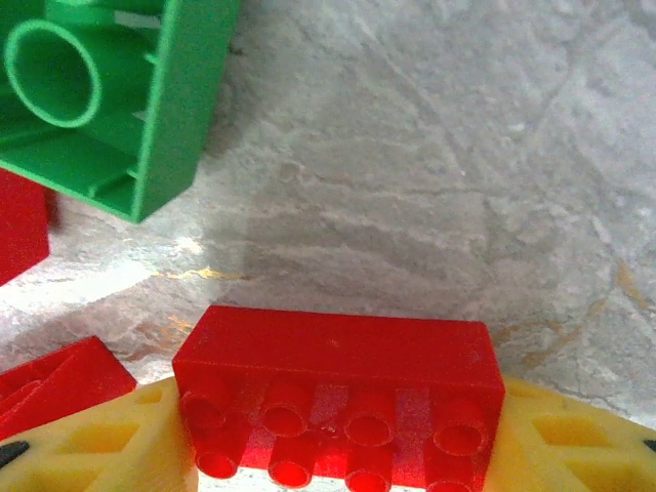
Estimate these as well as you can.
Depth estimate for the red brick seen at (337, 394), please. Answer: roughly 8 centimetres
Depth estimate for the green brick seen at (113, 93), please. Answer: roughly 6 centimetres
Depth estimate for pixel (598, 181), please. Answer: roughly 7 centimetres
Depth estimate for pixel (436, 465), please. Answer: roughly 7 centimetres
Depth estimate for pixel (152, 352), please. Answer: roughly 11 centimetres
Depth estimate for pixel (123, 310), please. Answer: roughly 10 centimetres
